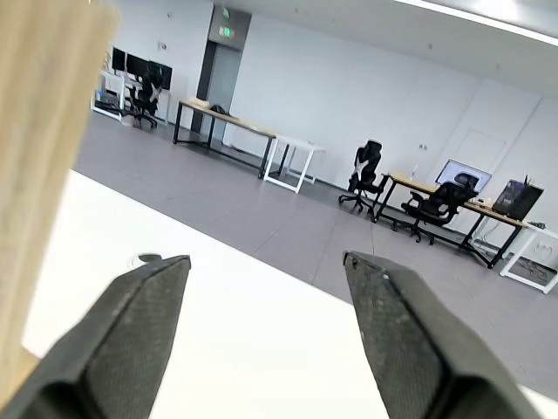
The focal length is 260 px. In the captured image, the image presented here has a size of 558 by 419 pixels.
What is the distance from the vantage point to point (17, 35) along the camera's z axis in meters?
0.07

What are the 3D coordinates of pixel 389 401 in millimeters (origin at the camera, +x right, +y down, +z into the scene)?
(29, 45, 69)

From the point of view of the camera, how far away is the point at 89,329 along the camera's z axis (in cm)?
5.8

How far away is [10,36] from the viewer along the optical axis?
7.4 cm

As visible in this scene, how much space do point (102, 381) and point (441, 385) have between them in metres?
0.07

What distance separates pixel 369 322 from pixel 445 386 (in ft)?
0.10

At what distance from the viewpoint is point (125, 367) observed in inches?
2.42

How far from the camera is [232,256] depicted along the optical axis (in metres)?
0.45

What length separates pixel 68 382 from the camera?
4.7 centimetres

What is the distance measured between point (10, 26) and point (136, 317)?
0.09m

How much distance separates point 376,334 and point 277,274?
1.199 feet

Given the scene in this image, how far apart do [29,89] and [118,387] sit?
96 millimetres

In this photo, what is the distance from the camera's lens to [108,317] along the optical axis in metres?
0.06

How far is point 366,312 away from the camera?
82 millimetres

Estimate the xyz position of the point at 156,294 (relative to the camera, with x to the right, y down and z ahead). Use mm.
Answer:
(-34, 19, 75)

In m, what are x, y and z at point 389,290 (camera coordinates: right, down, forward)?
(0.029, 0.017, 0.069)

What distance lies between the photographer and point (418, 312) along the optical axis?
60 mm
